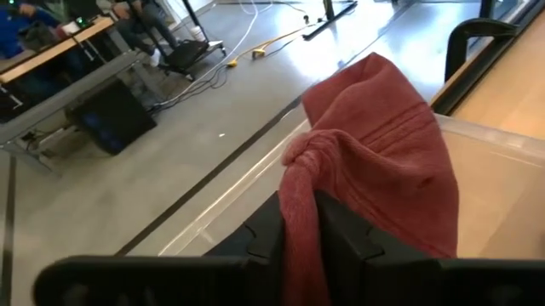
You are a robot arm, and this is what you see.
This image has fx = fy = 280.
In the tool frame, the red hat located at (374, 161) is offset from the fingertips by 3.4 centimeters to the right, 1.1 centimeters up and 1.9 centimeters forward.
